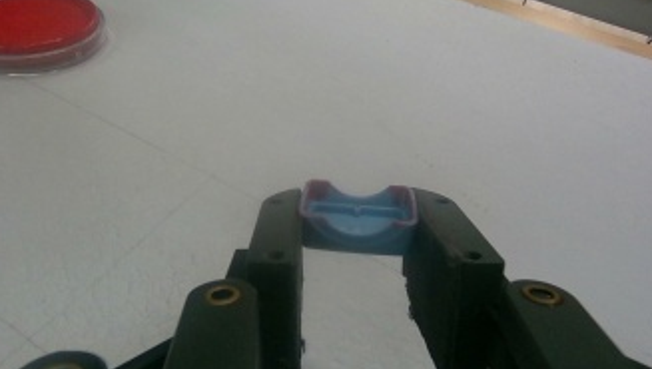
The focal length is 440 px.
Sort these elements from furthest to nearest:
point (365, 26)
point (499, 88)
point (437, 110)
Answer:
1. point (365, 26)
2. point (499, 88)
3. point (437, 110)

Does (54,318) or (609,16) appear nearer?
(54,318)

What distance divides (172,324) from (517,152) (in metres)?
0.194

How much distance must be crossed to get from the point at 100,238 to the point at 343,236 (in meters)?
0.123

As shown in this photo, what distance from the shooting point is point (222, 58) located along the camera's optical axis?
26.5 centimetres

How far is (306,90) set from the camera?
253 mm

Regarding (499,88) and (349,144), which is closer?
(349,144)

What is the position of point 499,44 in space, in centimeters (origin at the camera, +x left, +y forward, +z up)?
(-13.0, 33.0, 10.4)

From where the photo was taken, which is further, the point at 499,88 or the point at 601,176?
the point at 499,88

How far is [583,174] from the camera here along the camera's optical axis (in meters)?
0.234

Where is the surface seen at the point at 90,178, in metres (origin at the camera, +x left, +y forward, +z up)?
(0.101, 0.184, 0.003)

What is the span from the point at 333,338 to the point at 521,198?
0.402ft

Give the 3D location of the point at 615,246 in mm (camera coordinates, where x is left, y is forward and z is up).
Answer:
(-133, 200, -28)

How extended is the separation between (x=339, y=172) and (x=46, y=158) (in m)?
0.131

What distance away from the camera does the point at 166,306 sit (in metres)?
0.148

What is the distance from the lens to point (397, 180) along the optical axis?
0.210 m

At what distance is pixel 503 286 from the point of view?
71 millimetres

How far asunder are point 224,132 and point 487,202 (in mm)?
133

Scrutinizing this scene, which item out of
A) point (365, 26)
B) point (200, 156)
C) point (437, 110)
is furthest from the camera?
point (365, 26)

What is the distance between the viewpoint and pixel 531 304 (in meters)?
0.065

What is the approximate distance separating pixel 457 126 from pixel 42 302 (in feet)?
0.700

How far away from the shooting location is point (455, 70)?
29.3 cm

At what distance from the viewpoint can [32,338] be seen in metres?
0.133
